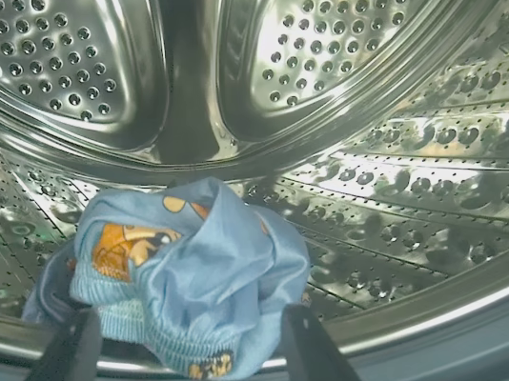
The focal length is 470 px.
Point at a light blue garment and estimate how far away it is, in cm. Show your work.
Position in the image: (193, 260)
Edges: (146, 347), (227, 187)
Apparent size = √((227 - 146)² + (347 - 187)²) = 179 px
Physical size ≈ 5.8 cm
Depth = focal length × physical size / apparent size = 470 × 5.8 / 179 = 15.2 cm
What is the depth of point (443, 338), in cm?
16.9
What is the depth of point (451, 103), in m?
0.335
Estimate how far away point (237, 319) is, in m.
0.147
